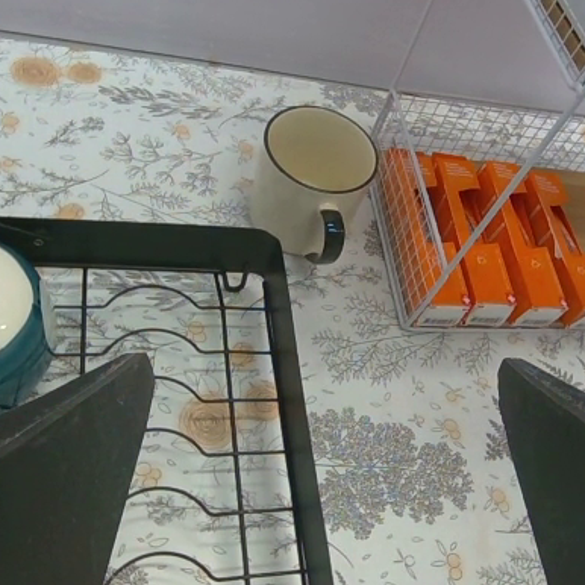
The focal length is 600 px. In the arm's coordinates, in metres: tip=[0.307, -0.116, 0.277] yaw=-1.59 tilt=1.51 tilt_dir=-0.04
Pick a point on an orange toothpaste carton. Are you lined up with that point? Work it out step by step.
Orange toothpaste carton: pixel (541, 305)
Where the gripper would land if lowered straight down: (201, 565)
Gap right in the picture ≈ 0.240 m
Gap up in the picture ≈ 0.202 m
Picture right, in the arm's axes = (cos(yaw), sin(yaw)) = (cos(-1.59), sin(-1.59)) = (-0.019, -1.000)
Picture up, in the arm's axes = (-sin(yaw), cos(yaw)) = (1.000, -0.019)
Move = gap right × picture right + gap up × picture up = 0.240 × (-0.019, -1.000) + 0.202 × (1.000, -0.019) = (0.197, -0.244) m
New position = tip + move = (0.307, -0.116) + (0.197, -0.244) = (0.504, -0.360) m
Distance to move = √(0.197² + (-0.244)²) = 0.314 m
Lined up (within 0.02 m)? 0.314 ≥ 0.02, so no
